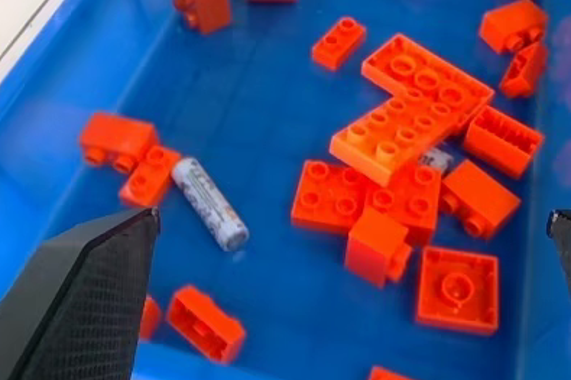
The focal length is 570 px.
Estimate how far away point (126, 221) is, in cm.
8.7
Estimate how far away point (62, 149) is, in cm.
24.7
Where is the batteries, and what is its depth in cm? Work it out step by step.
Position in the image: (208, 201)
Edge pixels: (179, 162), (241, 247)
Size in pixels = √((241 − 179)² + (247 − 162)²) = 105 px
Physical size ≈ 4.7 cm
Depth = focal length × physical size ÷ size in pixels = 570 × 4.7 ÷ 105 = 25.5 cm
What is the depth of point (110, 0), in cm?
26.1
